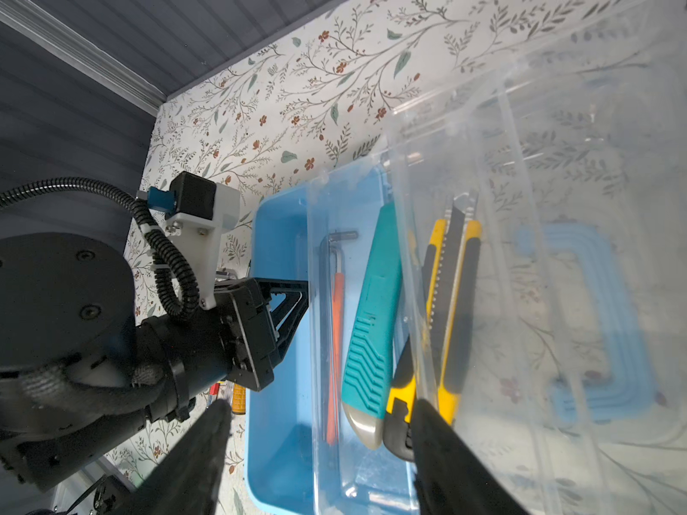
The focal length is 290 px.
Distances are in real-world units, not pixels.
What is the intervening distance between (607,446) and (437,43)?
1.200ft

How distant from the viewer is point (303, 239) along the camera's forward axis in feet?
1.196

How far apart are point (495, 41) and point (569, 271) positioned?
0.722 ft

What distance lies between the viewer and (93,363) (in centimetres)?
10.4

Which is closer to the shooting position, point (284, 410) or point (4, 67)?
point (284, 410)

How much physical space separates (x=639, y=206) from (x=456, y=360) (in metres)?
0.175

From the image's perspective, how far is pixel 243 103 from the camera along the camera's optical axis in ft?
1.627

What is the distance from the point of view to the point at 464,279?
0.184 m

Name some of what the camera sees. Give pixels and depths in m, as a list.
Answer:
- utility knife (458,290): 0.184 m

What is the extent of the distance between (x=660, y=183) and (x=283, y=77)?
17.77 inches

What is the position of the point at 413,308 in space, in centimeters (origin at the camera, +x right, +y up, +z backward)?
(4.4, -3.1, -19.4)

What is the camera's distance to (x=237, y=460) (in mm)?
348

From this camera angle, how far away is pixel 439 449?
0.076 meters

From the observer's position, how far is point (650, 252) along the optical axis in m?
0.214

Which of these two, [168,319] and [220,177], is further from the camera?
[220,177]

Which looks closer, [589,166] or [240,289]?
[240,289]

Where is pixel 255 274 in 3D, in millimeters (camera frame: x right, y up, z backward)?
(-94, -16, -297)

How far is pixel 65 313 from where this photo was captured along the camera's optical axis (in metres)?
0.098
